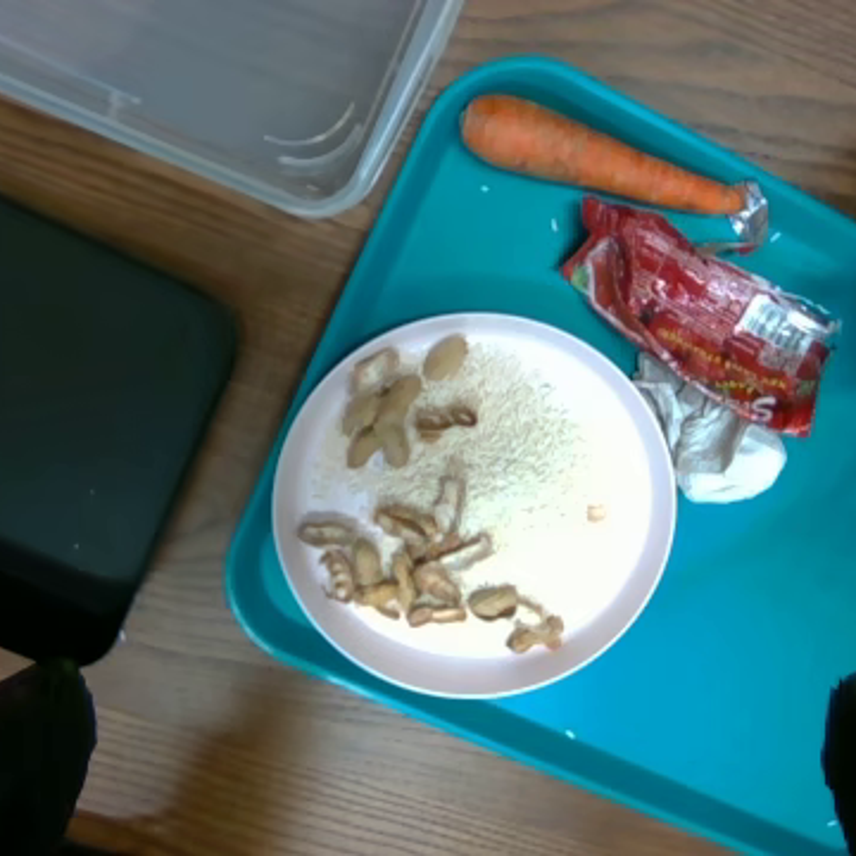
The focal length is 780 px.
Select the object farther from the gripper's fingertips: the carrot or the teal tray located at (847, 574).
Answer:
teal tray
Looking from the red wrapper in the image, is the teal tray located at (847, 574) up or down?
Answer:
down
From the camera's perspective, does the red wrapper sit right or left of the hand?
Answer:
right
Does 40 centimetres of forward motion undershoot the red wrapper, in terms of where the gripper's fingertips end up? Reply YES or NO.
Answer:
NO
